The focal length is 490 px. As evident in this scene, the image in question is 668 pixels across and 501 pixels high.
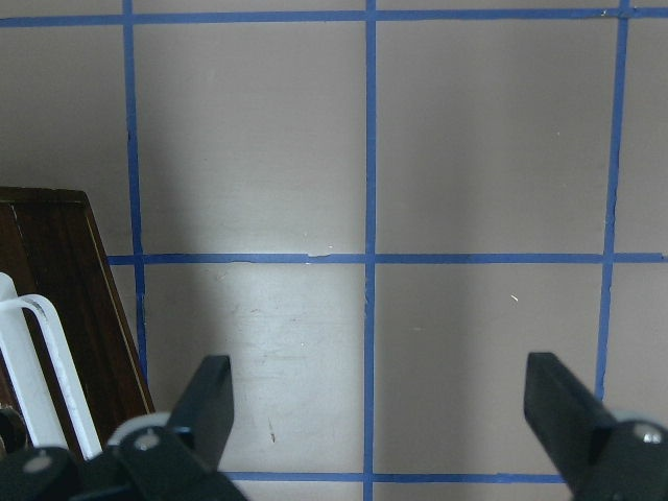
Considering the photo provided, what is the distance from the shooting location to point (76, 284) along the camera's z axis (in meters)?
0.439

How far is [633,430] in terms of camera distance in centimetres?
10.2

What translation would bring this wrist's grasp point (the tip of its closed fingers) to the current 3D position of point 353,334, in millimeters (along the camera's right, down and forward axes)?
(0, 50, 345)

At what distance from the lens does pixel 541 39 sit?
18.27 inches

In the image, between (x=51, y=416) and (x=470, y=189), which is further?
(x=470, y=189)

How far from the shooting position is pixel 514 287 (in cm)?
49.5

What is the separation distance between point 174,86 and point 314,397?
0.345 m

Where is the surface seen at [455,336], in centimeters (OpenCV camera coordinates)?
(11.7, 9.0, 50.3)

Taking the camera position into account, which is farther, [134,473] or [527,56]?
[527,56]

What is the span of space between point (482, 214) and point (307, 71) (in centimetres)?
22.2

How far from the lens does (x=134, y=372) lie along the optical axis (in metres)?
0.494

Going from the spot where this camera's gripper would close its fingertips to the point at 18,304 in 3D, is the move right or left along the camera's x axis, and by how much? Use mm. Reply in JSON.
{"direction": "left", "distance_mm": 235}

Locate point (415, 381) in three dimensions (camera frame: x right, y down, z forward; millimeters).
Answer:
(77, 138, 510)

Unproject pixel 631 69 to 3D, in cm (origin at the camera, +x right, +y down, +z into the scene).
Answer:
(27.7, -17.2, 46.6)

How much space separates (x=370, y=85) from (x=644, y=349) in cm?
38.8

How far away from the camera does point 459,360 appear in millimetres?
506

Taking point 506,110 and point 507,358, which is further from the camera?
point 507,358

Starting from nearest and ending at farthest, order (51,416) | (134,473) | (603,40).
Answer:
1. (134,473)
2. (51,416)
3. (603,40)

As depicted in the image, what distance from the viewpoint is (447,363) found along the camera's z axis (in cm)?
50.7

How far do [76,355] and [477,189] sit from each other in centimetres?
39.5

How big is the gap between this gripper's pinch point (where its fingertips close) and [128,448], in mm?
83

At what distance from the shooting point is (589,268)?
1.612ft

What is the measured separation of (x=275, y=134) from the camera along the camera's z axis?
18.95 inches

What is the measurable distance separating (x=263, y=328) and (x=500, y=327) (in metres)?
0.244

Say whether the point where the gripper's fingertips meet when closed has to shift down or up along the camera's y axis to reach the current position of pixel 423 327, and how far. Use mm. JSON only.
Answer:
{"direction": "down", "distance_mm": 42}

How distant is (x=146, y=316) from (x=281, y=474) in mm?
221

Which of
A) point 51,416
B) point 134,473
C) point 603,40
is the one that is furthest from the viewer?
point 603,40
